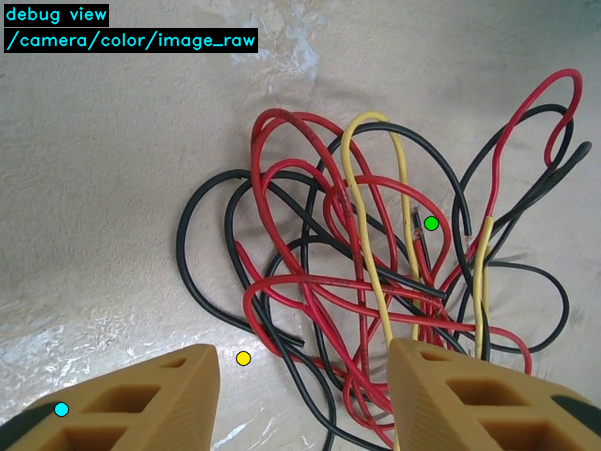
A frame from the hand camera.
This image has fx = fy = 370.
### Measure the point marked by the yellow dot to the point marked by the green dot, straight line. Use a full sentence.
The point marked by the yellow dot and the point marked by the green dot are 12.3 cm apart.

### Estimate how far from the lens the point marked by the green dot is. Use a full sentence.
The range from the camera to the point marked by the green dot is 20.4 cm.

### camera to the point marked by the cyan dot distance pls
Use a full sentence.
The depth of the point marked by the cyan dot is 6.3 cm.

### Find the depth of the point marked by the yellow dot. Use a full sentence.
The z-distance from the camera to the point marked by the yellow dot is 15.7 cm.

